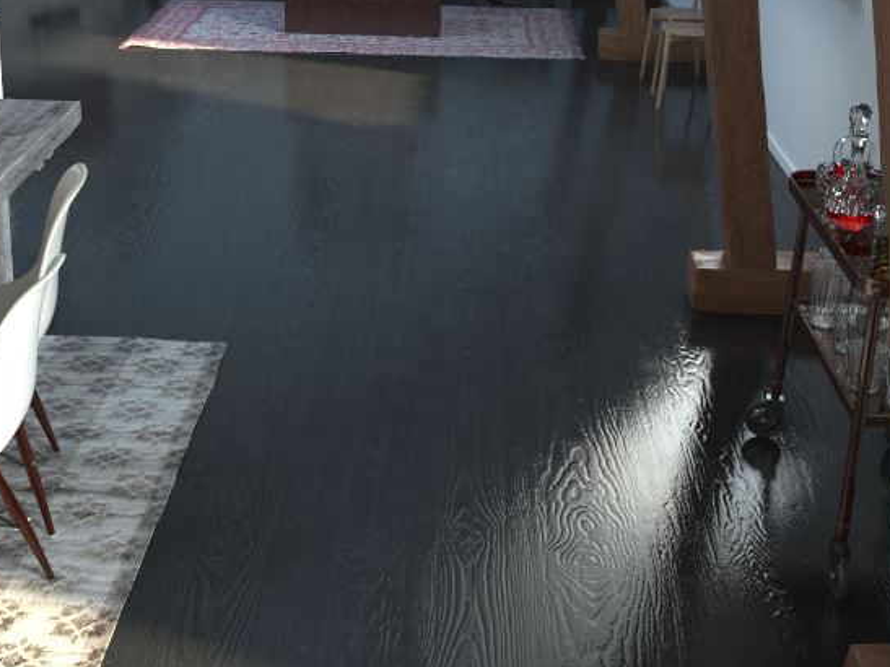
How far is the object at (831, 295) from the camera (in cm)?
350.1
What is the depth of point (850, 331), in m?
3.319
